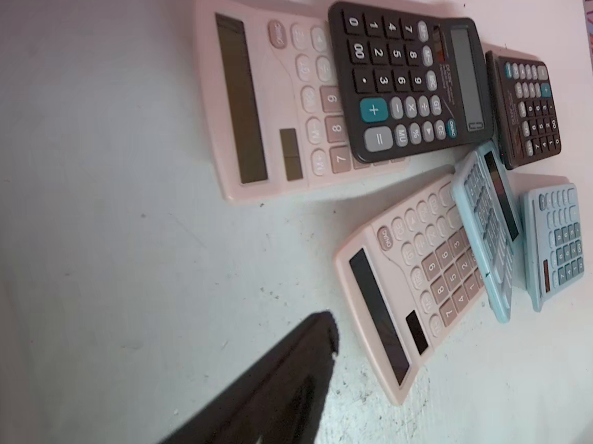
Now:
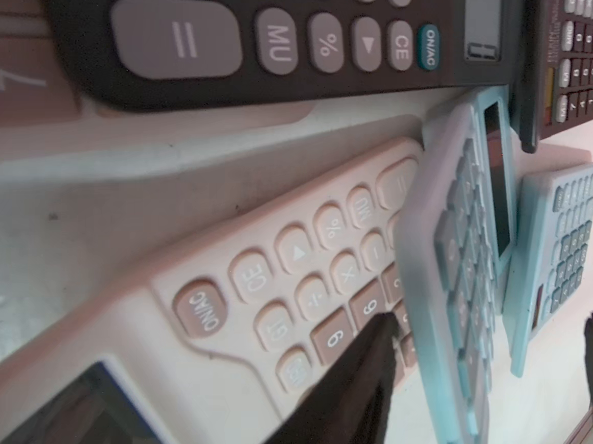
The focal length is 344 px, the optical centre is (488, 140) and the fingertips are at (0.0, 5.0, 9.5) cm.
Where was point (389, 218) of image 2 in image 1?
[447, 211]
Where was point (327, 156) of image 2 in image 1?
[416, 185]
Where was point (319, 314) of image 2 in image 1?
[424, 253]
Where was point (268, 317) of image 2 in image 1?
[405, 248]
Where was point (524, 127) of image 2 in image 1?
[506, 159]
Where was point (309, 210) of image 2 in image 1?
[414, 203]
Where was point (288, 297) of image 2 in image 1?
[411, 241]
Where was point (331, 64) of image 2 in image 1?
[417, 141]
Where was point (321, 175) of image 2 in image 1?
[416, 190]
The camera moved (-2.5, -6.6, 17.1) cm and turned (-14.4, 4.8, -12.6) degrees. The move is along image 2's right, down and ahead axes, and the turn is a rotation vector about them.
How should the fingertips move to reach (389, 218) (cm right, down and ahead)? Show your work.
In image 1: (447, 211)
Lens distortion: small
Corrected for the turn = (447, 211) rotated by (14.4, -4.8, 12.6) degrees = (413, 111)
Parallax in y = 111 - 218 = -107 px
Pixels from centre = 111 - 140 = -29 px
Depth = (focal length * move down - pixels from centre * move ahead) / parallax = (344 * (-6.6) - (-29) * 17.1) / (-107) = (-2270.4 - (-495.9)) / (-107) = -1774.5 / (-107) = 16.6 cm
Right of the camera: about -4.8 cm
Down from the camera: about 3.5 cm
From the fingertips = (right, down, depth) - fingertips = (-4.8, 3.5, 16.6) - (0.0, 5.0, 9.5) = (-4.8, -1.5, 7.1) cm
Between the fingers? no
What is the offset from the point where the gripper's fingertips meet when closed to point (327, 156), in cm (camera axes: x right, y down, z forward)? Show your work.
In image 1: (416, 185)
Lens distortion: small, but non-square pixels can throw off triangulation
Depth by eye: about 14.8 cm
Right of the camera = (x - centre x) * depth / focal length = (327 - 488) * 14.8 / 344 = -6.9 cm
Down from the camera = (y - centre y) * depth / focal length = (156 - 140) * 14.8 / 344 = 0.7 cm
From the fingertips = (right, down, depth) - fingertips = (-6.9, 0.7, 14.8) - (0.0, 5.0, 9.5) = (-6.9, -4.3, 5.3) cm
Between the fingers? no
